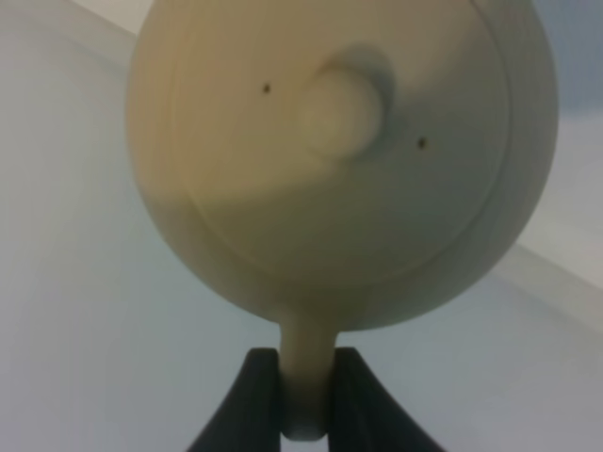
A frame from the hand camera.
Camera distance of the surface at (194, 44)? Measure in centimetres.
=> Estimated at 10.6 cm.
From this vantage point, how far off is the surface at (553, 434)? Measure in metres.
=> Approximately 0.337 m.
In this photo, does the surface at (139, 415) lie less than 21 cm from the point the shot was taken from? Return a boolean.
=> false
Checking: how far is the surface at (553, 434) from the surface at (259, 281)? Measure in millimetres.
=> roughly 292 mm
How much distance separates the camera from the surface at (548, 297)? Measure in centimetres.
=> The camera is 32.2 cm from the surface at (548, 297).
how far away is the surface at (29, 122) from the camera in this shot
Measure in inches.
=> The depth is 11.8 in.
